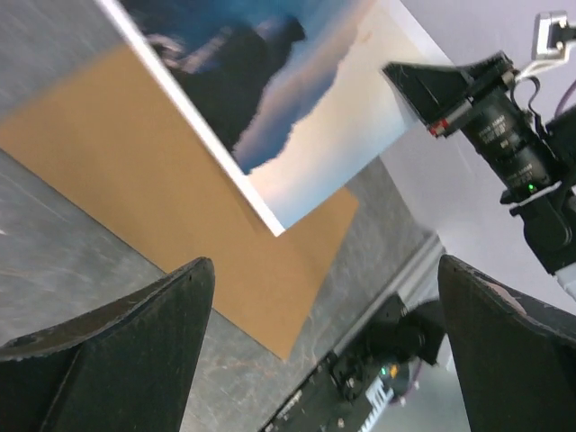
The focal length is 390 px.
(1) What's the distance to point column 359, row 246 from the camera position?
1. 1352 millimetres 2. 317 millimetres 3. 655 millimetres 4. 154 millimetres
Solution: 3.
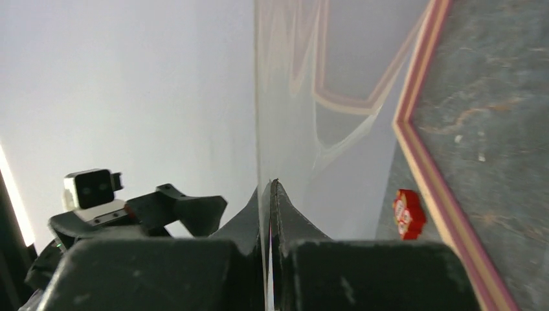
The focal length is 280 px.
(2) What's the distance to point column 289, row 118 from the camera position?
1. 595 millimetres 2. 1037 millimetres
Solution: 1.
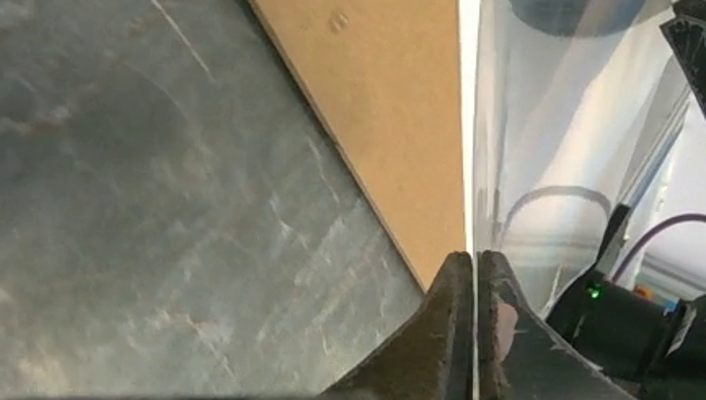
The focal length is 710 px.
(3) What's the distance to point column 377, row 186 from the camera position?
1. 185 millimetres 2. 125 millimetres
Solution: 1.
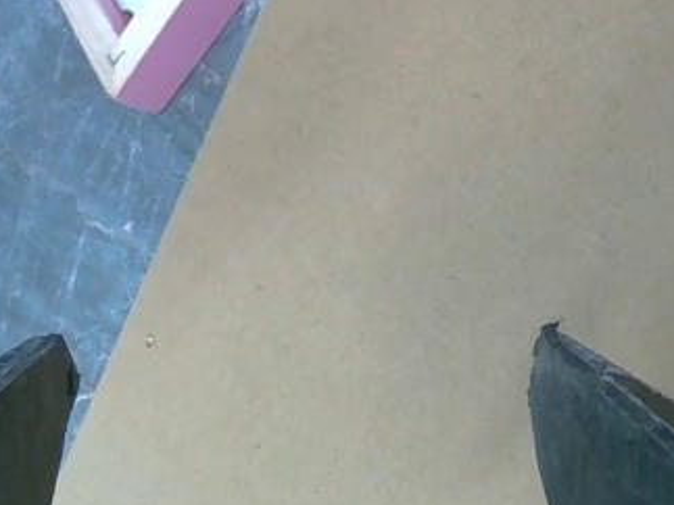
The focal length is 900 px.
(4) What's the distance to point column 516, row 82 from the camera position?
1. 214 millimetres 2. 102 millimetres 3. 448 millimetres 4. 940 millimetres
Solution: 1.
